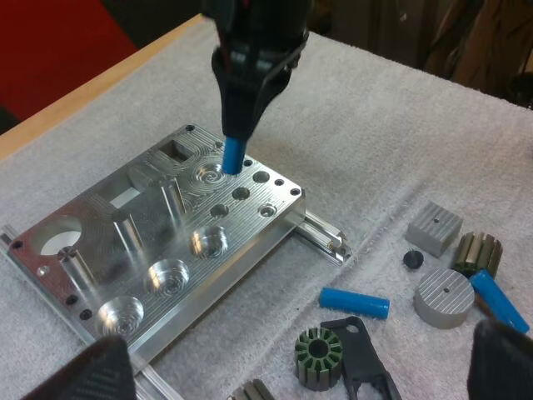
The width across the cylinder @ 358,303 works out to 0.02 m.
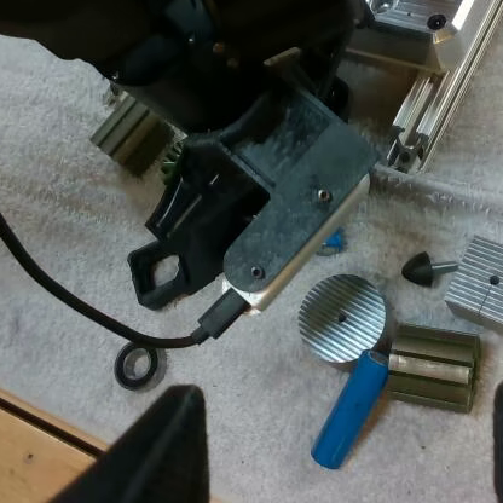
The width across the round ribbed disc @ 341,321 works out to 0.05 m.
